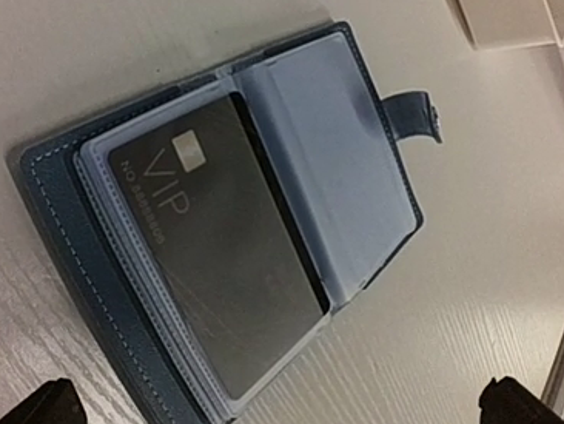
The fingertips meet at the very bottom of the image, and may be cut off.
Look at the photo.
**Question:** How much more must the gripper move forward for its fingers to be level with the flat black credit card at column 210, row 247? Reply in plain English.
**Answer:** 6.4 centimeters in the pointing direction.

**Question:** Lateral offset direction of the flat black credit card at column 210, row 247 relative to the TCP: left or right? Reply in plain English.
**Answer:** My answer: left.

